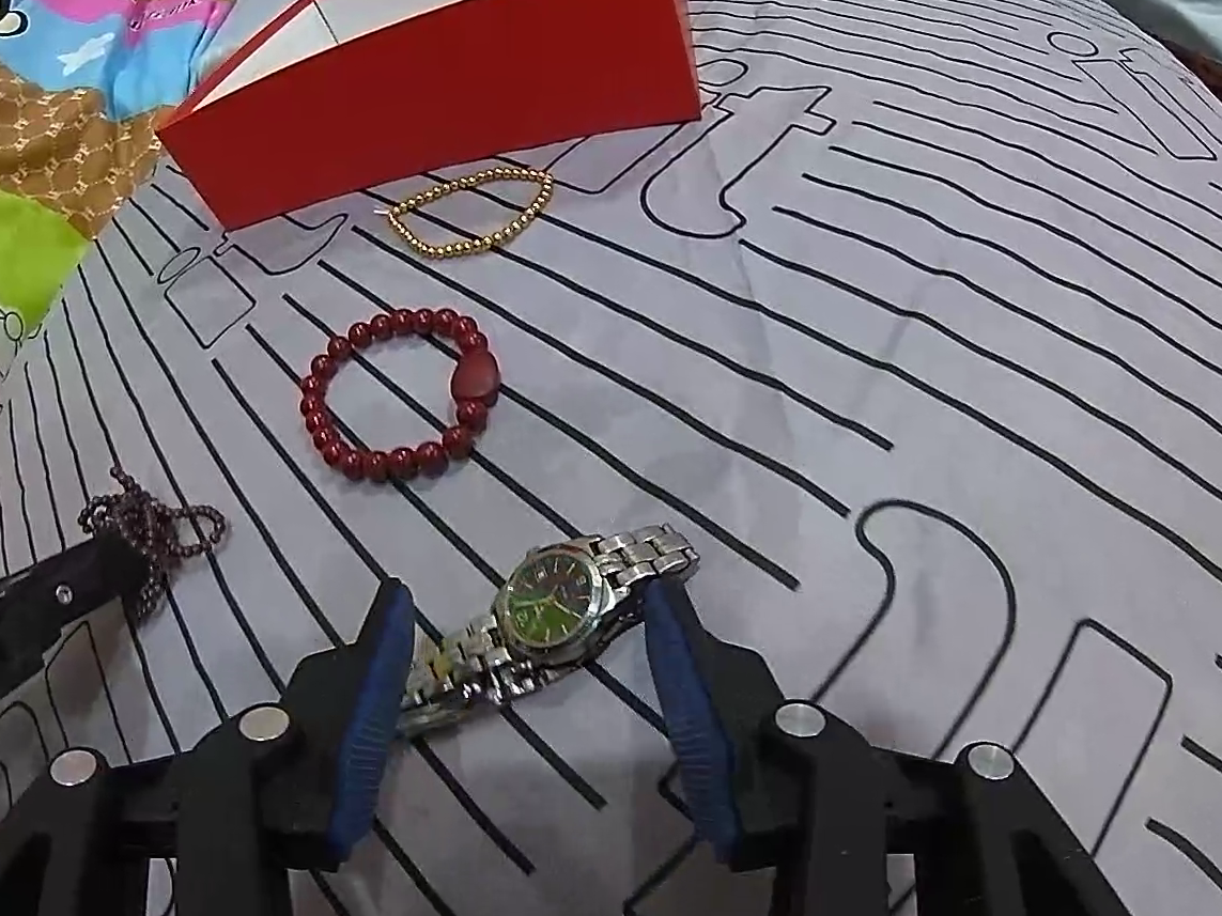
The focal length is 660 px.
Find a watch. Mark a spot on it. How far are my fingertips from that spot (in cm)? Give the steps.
Where the fingertips would meet: at (534, 616), depth ≈ 12.9 cm
Watch: at (569, 594), depth ≈ 12.5 cm
Forward = object depth - fingertip depth = 12.5 - 12.9 = -0.4 cm
Right of the fingertips ≈ 0.7 cm
Down from the fingertips ≈ -0.6 cm
Total distance = √(forward² + right² + down²) = √((-0.4)² + 0.7² + (-0.6)²) = 1.0 cm
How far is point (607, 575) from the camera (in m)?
0.125
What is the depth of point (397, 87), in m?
0.218
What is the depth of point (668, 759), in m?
0.107
